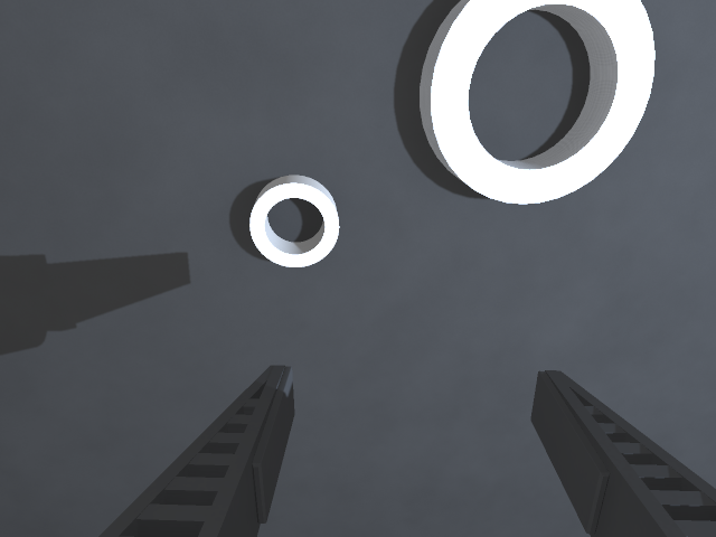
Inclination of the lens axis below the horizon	65 deg
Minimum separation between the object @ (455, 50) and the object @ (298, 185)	6.2 cm
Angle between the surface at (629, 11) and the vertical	90 deg
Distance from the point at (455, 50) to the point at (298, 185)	9.9 cm
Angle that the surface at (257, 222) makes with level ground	0 deg
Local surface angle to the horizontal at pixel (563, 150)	90 deg
